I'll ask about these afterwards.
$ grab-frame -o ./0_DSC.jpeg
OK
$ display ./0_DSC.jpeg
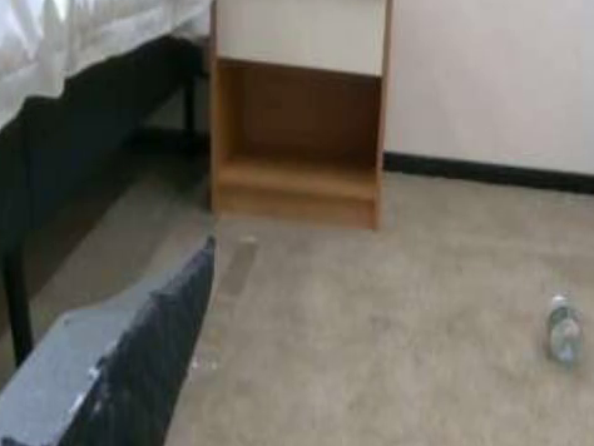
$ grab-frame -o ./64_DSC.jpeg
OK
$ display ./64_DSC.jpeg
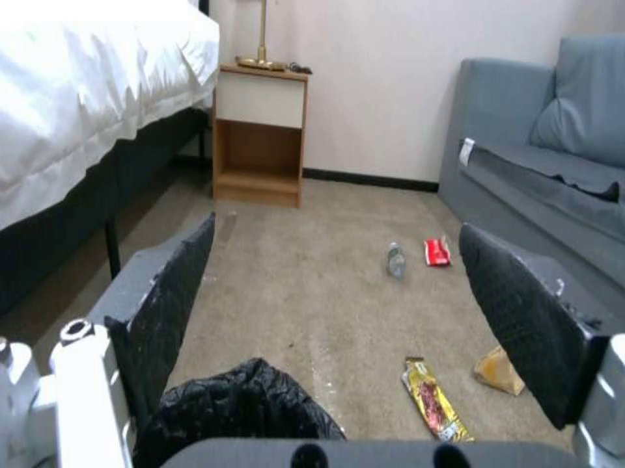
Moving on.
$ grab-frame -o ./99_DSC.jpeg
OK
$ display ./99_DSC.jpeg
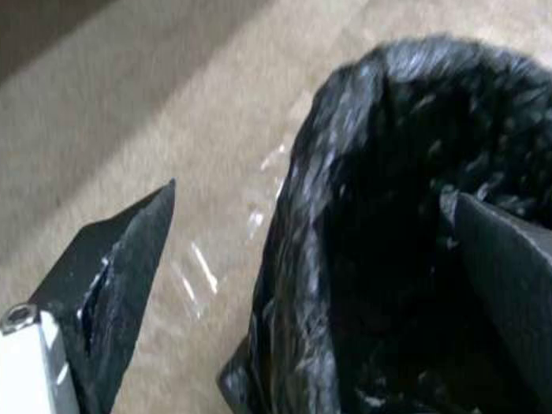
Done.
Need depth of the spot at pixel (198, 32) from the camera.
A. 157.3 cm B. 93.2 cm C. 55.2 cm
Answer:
C
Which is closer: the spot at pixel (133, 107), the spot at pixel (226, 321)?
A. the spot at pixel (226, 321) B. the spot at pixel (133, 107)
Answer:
A
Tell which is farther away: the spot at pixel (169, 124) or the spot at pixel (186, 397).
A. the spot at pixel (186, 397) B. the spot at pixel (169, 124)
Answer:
B
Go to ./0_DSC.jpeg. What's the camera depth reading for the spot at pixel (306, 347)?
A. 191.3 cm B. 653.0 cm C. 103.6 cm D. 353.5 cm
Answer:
C
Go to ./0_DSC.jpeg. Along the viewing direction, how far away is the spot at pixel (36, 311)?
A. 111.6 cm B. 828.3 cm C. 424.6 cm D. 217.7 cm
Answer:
A
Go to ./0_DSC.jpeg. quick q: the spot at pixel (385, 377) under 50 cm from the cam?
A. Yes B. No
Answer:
B
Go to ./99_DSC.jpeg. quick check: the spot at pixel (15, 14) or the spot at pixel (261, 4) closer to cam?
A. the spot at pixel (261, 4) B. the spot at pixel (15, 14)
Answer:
B
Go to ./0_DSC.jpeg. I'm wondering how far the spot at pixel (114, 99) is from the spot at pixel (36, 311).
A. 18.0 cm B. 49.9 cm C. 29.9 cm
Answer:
C
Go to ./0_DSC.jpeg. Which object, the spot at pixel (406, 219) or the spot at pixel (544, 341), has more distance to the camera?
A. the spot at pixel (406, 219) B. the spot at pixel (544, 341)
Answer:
A
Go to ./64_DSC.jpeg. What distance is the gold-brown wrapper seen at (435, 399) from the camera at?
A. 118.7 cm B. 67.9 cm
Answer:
B
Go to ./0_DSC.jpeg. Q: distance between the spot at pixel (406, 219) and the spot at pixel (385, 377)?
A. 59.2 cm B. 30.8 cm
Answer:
A
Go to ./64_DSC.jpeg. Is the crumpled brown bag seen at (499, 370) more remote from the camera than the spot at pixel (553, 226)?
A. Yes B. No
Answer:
B
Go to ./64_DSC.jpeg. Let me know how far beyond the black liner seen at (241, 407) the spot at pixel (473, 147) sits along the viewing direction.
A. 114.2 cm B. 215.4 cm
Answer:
A
